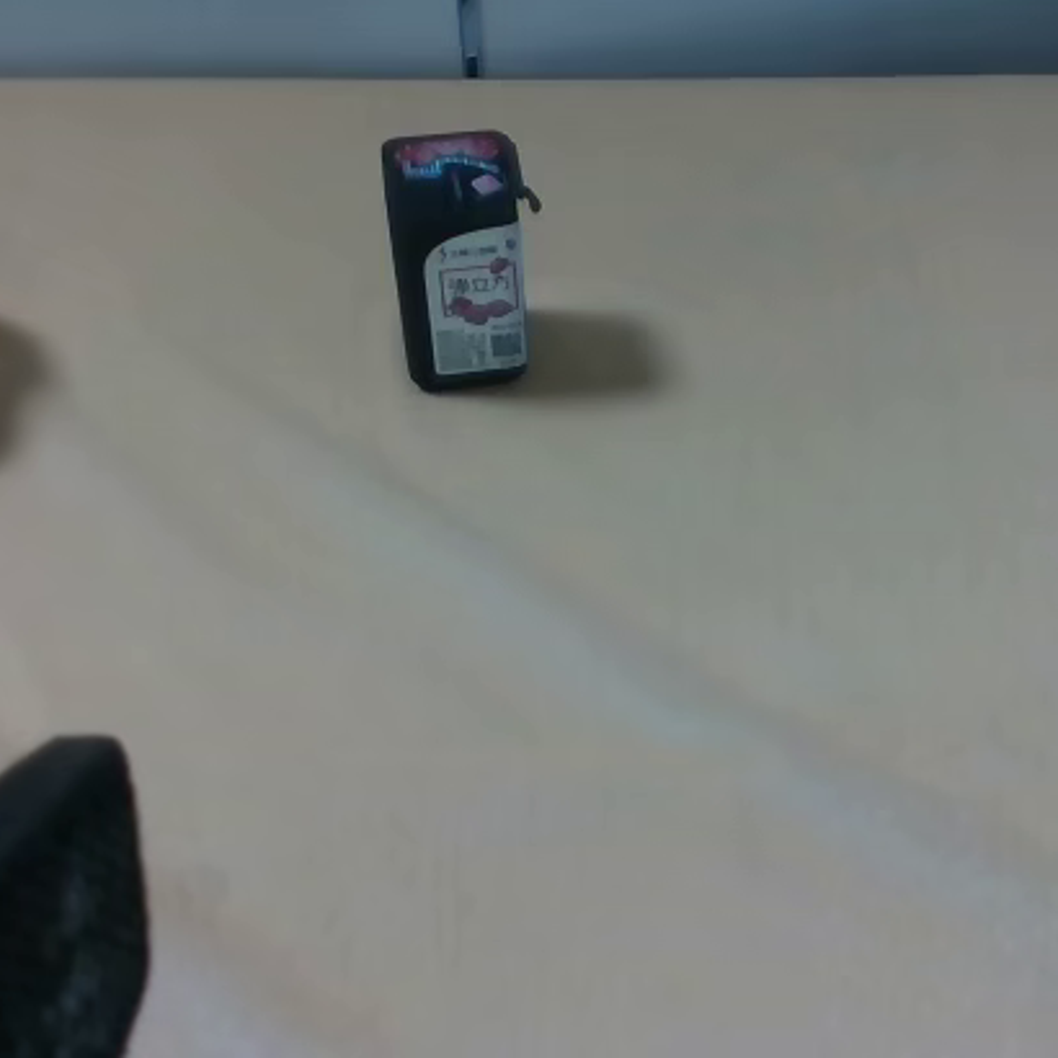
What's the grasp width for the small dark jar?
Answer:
4.0 cm
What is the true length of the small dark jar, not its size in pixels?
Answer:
8.5 cm
